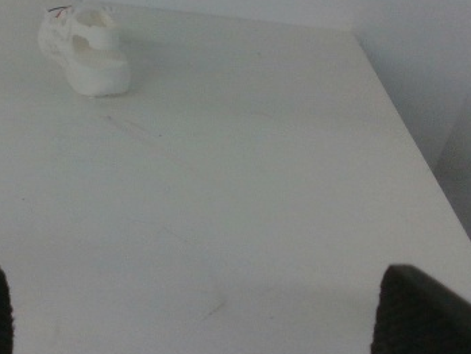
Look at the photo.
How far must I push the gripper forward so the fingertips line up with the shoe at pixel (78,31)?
About 36.5 centimeters along the axis.

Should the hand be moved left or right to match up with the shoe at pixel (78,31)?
The shoe at pixel (78,31)? left.

